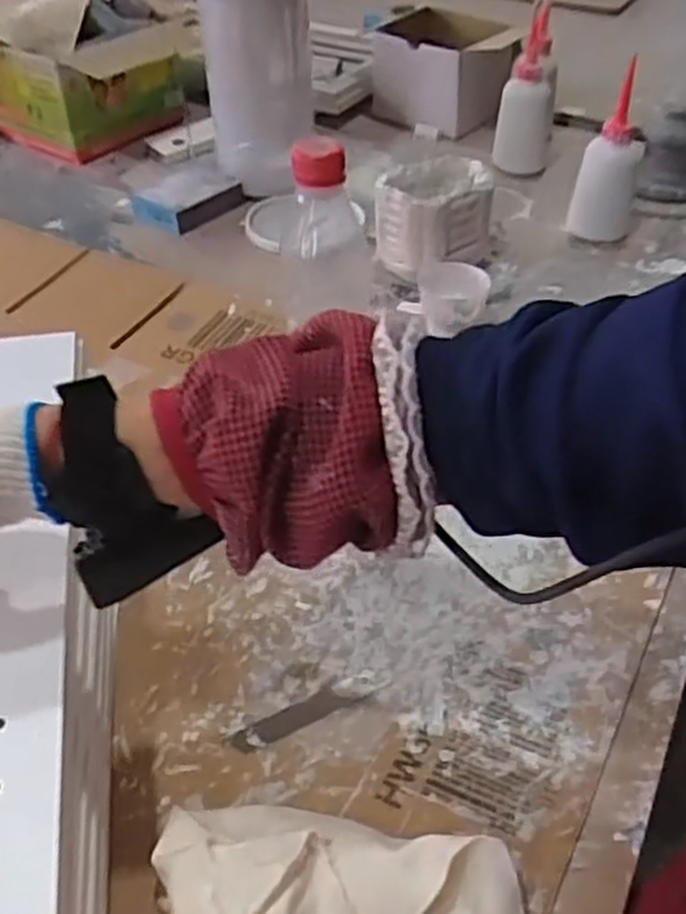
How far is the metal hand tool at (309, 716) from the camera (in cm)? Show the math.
Opposite edges: (229, 744), (371, 682)
Real span parallel to the image plane: about 9.2 cm
Span in the image = sqrt((371 - 229)^2 + (744 - 682)^2) = 155 px
Focal length: about 850 px
Depth = focal length * real span / span in the image = 850 * 9.2 / 155 = 50.5 cm
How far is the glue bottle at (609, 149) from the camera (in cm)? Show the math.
Opposite edges: (635, 55), (592, 243)
Real span parallel to the image plane: about 20.3 cm
Span in the image = sqrt((635 - 592)^2 + (243 - 55)^2) = 193 px
Depth = focal length * real span / span in the image = 850 * 20.3 / 193 = 89.4 cm
